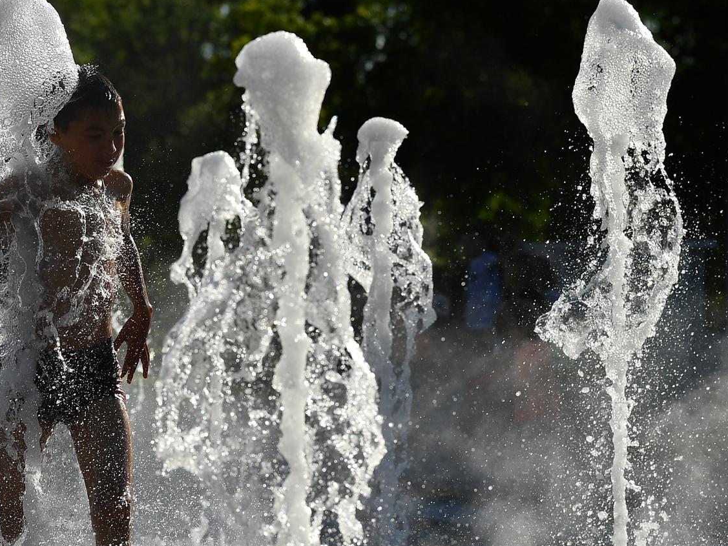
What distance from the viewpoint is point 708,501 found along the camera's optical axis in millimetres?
23711

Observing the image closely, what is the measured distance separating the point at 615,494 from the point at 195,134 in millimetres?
47498

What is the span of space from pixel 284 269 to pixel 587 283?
22.2 meters

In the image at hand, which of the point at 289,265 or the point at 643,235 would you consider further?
the point at 643,235

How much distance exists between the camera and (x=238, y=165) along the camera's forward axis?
2030 inches

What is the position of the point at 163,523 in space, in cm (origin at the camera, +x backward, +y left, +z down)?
(-2354, 116, 144)

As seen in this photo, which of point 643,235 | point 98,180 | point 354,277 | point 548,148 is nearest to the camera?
point 98,180

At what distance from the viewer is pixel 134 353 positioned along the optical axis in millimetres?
11139

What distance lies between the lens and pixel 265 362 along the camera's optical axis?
36670 millimetres

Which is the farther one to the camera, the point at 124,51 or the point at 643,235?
the point at 124,51

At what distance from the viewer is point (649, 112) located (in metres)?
19.2

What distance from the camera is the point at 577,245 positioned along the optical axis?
1249 inches

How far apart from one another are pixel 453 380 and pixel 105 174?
2360 cm

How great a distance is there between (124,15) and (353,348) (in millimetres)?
60352

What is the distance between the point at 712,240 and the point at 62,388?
38953 mm

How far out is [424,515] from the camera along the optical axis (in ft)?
78.9

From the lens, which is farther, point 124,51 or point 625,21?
point 124,51

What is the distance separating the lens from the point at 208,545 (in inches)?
814

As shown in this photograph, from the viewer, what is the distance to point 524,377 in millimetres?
29479

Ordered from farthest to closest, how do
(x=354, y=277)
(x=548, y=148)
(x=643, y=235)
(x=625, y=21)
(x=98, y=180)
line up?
(x=548, y=148) → (x=643, y=235) → (x=354, y=277) → (x=625, y=21) → (x=98, y=180)

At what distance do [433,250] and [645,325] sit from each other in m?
34.7

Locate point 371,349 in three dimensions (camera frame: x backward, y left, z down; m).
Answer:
(-25.05, -0.04, 0.47)

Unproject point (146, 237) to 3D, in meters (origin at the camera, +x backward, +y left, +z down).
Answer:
(-43.80, 2.32, -0.38)
